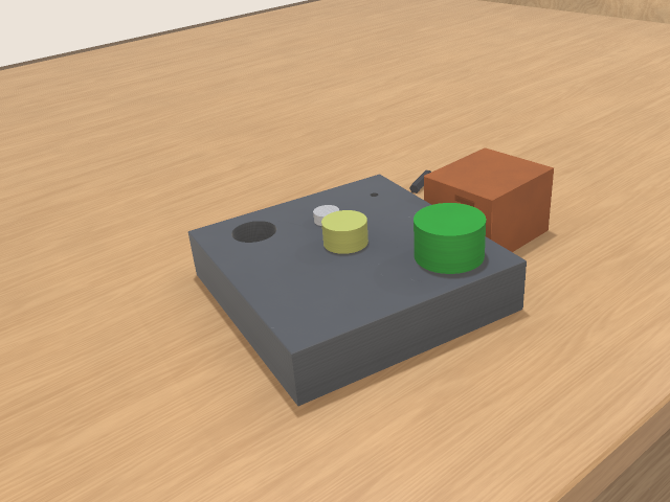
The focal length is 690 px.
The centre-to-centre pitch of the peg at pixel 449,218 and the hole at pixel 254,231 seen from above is 14.1 centimetres.
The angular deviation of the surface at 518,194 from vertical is 1°.
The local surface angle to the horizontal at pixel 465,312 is 90°.
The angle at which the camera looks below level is 30°.
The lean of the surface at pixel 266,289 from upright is 90°.
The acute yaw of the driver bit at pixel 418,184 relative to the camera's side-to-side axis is 62°.
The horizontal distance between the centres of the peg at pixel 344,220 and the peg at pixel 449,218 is 7.1 centimetres.
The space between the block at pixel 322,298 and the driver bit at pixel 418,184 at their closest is 4.8 centimetres.
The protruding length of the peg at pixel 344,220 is 1.7 centimetres.
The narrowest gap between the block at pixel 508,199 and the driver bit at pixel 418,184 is 5.7 centimetres.
